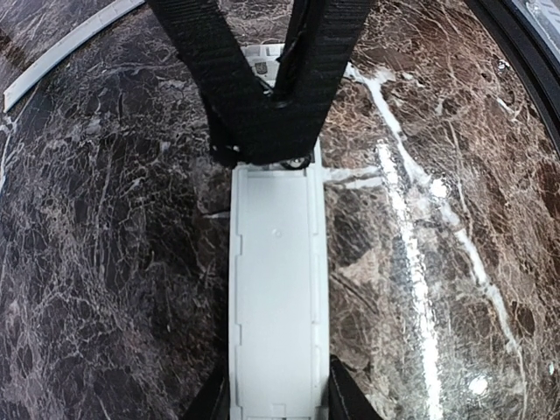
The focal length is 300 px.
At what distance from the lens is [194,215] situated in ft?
0.387

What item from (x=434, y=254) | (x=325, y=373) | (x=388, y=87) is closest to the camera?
(x=325, y=373)

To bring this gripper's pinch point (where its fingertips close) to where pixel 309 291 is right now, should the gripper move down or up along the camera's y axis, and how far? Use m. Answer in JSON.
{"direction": "up", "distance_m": 0.031}

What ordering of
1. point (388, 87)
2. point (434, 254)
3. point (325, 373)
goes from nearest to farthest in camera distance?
1. point (325, 373)
2. point (434, 254)
3. point (388, 87)

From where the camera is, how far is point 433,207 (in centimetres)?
10.8

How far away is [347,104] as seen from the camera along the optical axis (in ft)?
0.411

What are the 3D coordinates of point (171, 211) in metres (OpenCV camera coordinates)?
(-0.042, 0.000, 0.119)

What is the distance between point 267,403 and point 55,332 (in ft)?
0.354

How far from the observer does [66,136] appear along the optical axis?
0.463 feet

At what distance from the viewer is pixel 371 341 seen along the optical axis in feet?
0.318

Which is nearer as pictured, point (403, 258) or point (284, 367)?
point (284, 367)

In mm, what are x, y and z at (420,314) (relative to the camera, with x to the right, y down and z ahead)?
(55, 38, 98)

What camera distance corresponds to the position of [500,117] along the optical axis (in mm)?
116

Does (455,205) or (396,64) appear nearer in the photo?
(455,205)

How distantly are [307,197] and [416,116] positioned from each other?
0.241 ft

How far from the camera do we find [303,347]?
0.255ft

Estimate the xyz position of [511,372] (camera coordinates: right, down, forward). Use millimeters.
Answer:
(99, 67, 84)

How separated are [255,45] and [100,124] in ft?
0.306

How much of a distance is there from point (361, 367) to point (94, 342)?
110 millimetres

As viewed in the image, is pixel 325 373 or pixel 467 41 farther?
pixel 467 41

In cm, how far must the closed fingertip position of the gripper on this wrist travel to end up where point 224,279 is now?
3.9

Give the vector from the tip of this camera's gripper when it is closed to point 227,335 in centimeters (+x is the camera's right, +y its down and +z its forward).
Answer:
(-1.9, -0.8, 1.1)

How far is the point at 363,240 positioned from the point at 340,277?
16 millimetres

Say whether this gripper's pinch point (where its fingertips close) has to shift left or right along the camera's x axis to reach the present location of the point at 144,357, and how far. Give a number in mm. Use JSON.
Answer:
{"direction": "left", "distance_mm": 54}

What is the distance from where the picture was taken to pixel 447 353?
9.2 cm

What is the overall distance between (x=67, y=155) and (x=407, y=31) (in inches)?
7.92

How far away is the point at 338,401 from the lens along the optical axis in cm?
6.7
